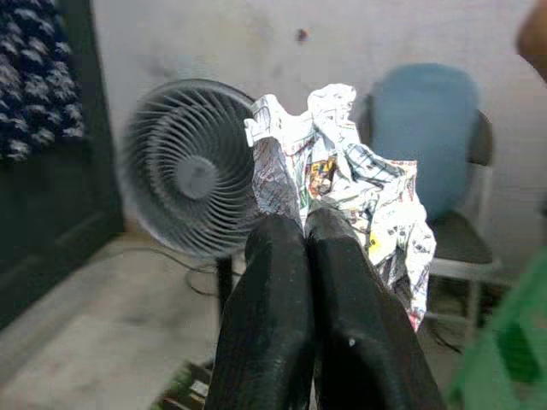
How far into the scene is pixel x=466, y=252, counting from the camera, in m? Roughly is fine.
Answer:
0.87 m or so.
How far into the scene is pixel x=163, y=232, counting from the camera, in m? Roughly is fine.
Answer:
0.53 m or so.
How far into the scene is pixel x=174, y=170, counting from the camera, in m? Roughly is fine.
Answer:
0.51 m or so.
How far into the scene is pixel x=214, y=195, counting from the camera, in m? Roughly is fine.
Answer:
0.50 m or so.
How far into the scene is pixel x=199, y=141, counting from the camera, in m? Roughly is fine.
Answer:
0.49 m or so.
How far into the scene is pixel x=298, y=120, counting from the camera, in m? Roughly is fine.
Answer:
0.11 m or so.
